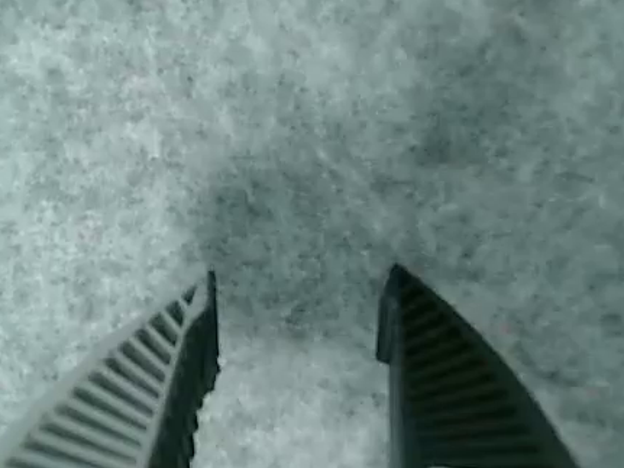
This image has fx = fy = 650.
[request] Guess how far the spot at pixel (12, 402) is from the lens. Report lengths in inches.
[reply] 5.2 inches
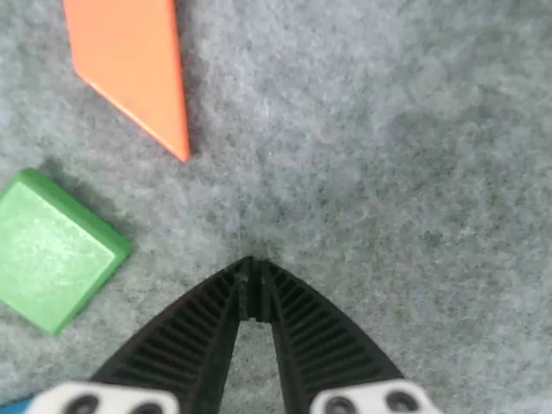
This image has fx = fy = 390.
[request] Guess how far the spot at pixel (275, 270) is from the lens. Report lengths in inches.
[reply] 4.7 inches
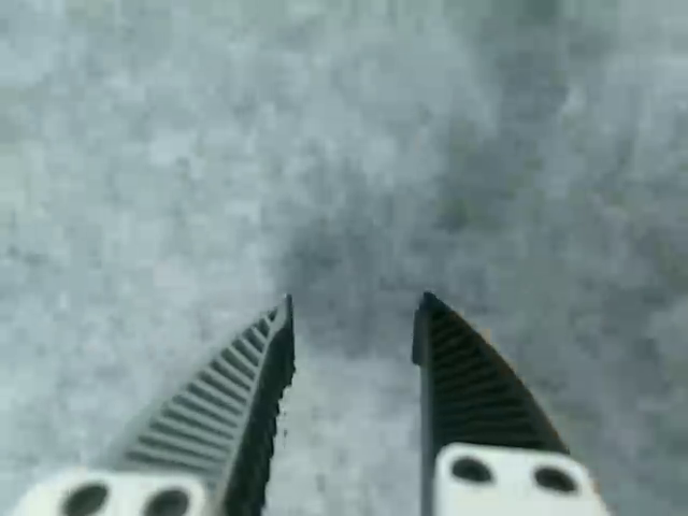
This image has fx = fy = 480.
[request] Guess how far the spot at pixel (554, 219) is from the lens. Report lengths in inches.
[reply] 4.5 inches
